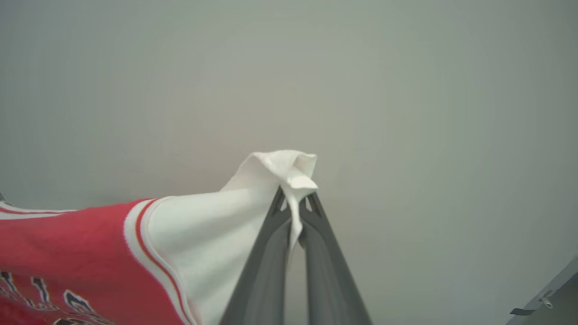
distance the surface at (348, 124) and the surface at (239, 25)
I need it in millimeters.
189
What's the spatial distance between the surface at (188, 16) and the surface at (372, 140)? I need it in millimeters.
288
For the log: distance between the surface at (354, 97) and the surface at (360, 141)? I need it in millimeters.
61
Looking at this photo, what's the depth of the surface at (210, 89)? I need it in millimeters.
297
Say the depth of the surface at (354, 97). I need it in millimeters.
293
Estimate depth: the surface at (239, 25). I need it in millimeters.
275
